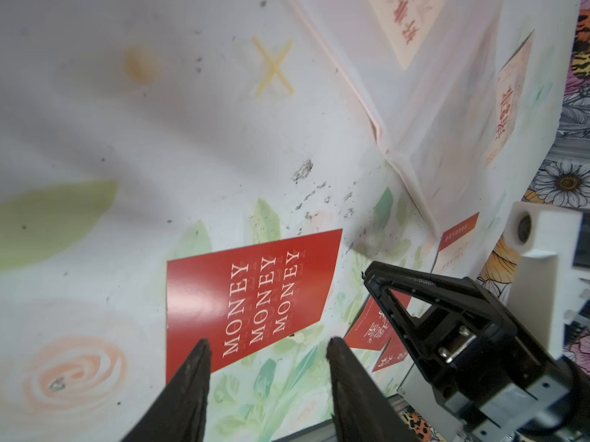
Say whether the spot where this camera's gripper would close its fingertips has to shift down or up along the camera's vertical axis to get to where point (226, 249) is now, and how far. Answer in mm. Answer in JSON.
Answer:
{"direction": "up", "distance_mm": 32}

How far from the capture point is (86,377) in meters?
0.117

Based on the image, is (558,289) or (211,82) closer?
(211,82)

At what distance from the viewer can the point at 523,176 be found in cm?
61.0

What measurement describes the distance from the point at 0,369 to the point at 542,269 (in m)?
0.296

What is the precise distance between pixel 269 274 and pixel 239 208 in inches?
2.23

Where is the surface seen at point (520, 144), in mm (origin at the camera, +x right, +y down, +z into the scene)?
(411, -133, 490)

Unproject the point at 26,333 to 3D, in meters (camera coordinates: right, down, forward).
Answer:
(-0.111, 0.044, 0.094)

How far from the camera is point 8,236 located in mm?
81

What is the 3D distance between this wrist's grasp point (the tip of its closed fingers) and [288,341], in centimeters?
13.9

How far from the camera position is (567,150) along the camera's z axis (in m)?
0.701

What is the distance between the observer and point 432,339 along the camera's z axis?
0.199 meters

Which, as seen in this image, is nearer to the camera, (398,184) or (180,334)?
(180,334)

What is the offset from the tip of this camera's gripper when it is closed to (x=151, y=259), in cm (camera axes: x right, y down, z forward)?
(-6.3, -3.0, 2.1)

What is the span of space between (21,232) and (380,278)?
0.218 m

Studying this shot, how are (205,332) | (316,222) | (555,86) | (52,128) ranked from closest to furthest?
(52,128) < (205,332) < (316,222) < (555,86)

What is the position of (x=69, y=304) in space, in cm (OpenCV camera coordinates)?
(-9.9, 3.4, 10.1)

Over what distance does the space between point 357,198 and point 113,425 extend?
0.711ft

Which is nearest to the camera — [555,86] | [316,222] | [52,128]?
[52,128]

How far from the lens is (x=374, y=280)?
215mm

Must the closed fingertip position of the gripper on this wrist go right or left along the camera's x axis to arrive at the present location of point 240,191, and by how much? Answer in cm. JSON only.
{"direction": "left", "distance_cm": 2.3}

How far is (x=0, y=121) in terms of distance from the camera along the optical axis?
0.230 ft

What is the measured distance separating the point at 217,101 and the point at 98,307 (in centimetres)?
10.6

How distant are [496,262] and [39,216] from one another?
2.991ft

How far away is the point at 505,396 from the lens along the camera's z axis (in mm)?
163

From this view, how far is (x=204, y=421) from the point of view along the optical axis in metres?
0.086

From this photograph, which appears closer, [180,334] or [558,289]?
[180,334]
